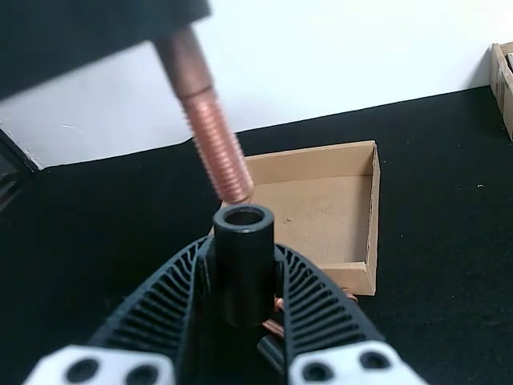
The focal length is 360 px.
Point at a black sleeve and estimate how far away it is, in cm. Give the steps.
Location: (240, 257)
Edges: (243, 204), (248, 325)
Size in the image = √((248 − 243)² + (325 − 204)²) = 121 px
Actual size ≈ 4.2 cm
Depth = focal length × actual size / size in the image = 360 × 4.2 / 121 = 12.5 cm
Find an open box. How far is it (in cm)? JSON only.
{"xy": [317, 209], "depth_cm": 38.1}
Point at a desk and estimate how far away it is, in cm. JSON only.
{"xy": [449, 209], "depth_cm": 32.8}
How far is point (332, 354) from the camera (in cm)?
7.6
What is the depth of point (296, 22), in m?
0.42
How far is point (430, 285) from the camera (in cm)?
28.6
